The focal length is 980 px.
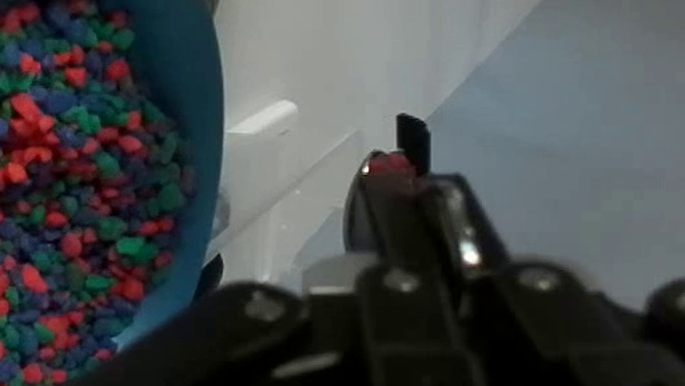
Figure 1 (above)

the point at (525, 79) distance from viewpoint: 158.6 cm
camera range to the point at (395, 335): 11.5 cm
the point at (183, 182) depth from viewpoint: 33.7 cm
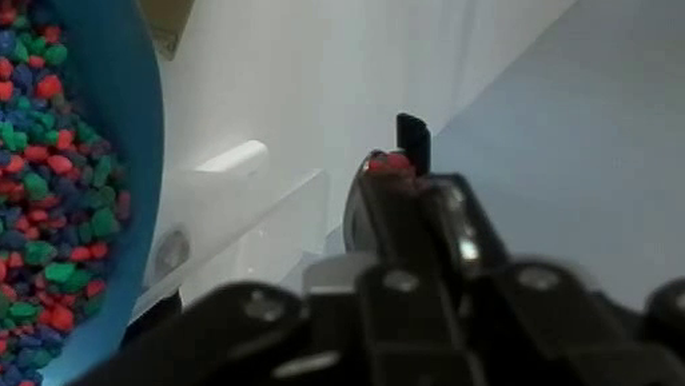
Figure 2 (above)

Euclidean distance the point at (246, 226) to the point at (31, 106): 37.5 cm
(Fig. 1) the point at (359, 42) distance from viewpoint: 103.4 cm
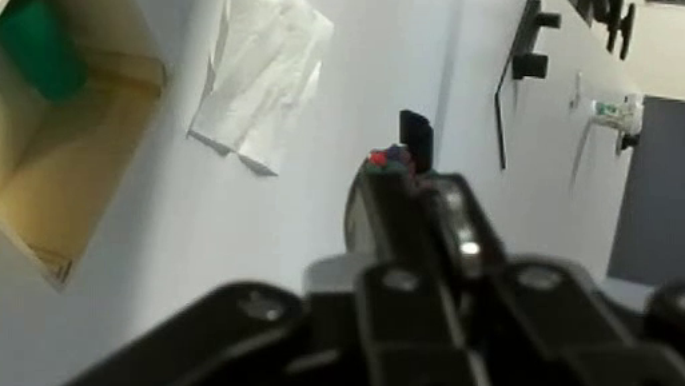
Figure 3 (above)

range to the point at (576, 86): 206.2 cm
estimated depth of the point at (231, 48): 66.8 cm
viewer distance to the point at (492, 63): 138.9 cm
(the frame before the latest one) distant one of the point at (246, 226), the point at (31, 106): the point at (246, 226)
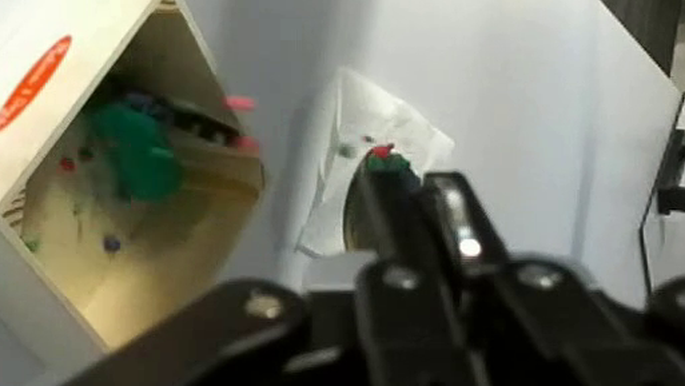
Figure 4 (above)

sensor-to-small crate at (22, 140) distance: 35.7 cm
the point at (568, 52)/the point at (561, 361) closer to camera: the point at (561, 361)
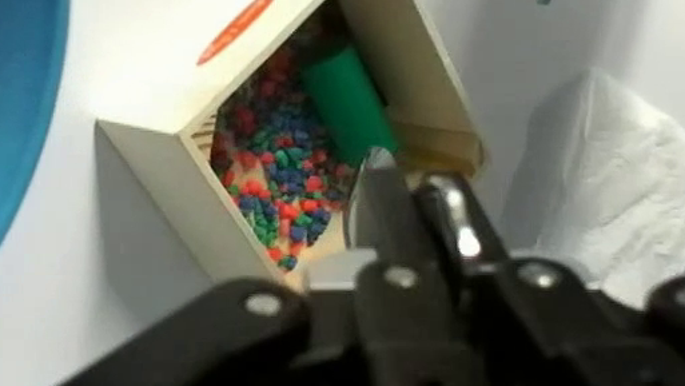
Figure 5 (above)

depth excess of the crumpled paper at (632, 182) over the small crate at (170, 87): 27.5 cm
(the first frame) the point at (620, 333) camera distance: 11.9 cm
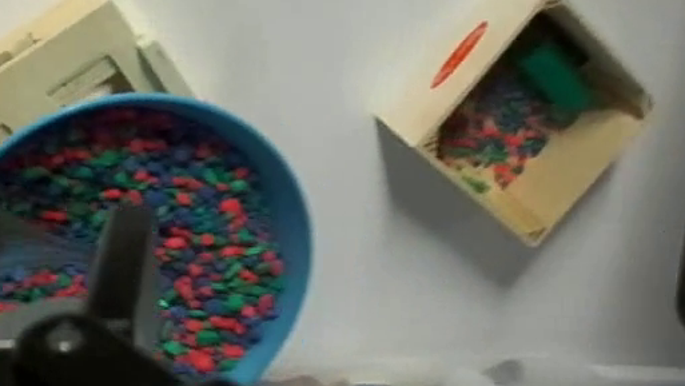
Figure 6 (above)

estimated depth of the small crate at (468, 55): 63.3 cm
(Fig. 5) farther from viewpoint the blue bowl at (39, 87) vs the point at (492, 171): the point at (492, 171)
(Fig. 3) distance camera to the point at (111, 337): 60.6 cm
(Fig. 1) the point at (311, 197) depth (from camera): 100.9 cm
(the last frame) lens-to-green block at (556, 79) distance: 68.2 cm
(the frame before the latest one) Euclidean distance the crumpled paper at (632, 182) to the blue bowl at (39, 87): 54.1 cm
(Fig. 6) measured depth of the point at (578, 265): 79.7 cm
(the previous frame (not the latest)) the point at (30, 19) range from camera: 17.3 cm
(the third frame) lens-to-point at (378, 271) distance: 13.3 cm
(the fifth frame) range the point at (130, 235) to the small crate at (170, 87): 7.0 cm
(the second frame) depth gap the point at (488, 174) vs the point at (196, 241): 78.2 cm
